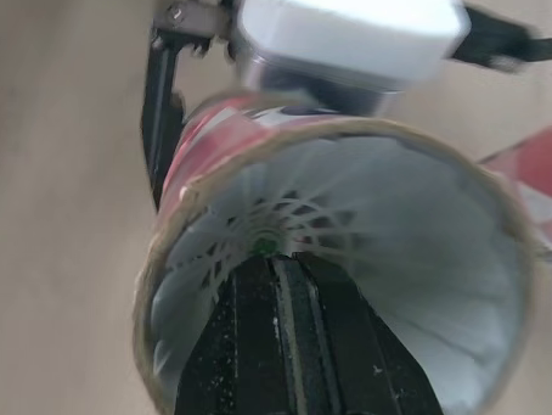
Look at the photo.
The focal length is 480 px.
> The white shuttlecock at (218, 261) is how far from the camera?
10.4 cm
> Can you see whether point (61, 209) or point (443, 278) is farther from the camera?
Point (61, 209)
> Tell me the distance from the camera to point (349, 195).
10.1 cm
> Estimate the distance between the camera and point (483, 284).
8.7 cm
> distance camera point (46, 194)
19.8 cm
> How far is point (172, 226) from where the picture was taken?
7.3 cm
